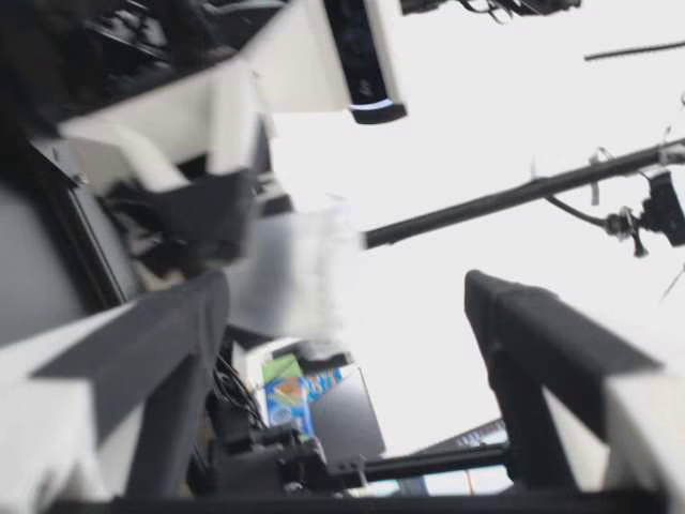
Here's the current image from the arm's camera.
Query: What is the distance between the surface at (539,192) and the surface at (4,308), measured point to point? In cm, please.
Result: 74.9
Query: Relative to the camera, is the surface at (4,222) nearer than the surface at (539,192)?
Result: Yes.
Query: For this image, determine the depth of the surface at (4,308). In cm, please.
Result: 40.8
